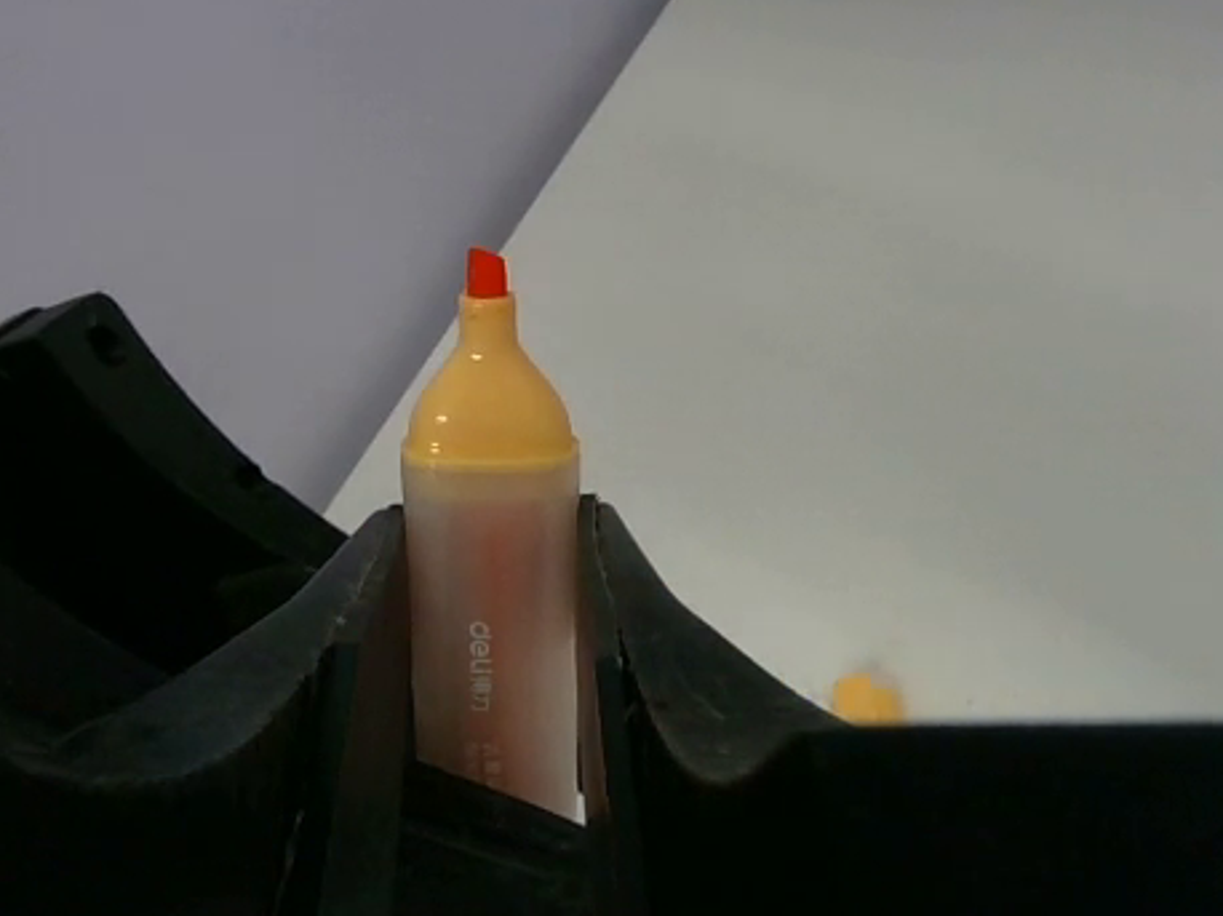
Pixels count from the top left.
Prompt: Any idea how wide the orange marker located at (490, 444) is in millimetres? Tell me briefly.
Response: The orange marker located at (490, 444) has a width of 22mm.

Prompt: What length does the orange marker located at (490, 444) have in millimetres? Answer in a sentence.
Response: The maximum extent of the orange marker located at (490, 444) is roughly 71mm.

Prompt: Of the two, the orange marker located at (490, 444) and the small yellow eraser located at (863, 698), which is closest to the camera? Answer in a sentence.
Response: Of the orange marker located at (490, 444) and the small yellow eraser located at (863, 698), the lower depth value goes to the orange marker.

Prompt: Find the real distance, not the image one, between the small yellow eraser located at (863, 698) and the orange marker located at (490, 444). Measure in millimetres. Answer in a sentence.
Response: From the small yellow eraser located at (863, 698) to the orange marker located at (490, 444) it is 281mm.

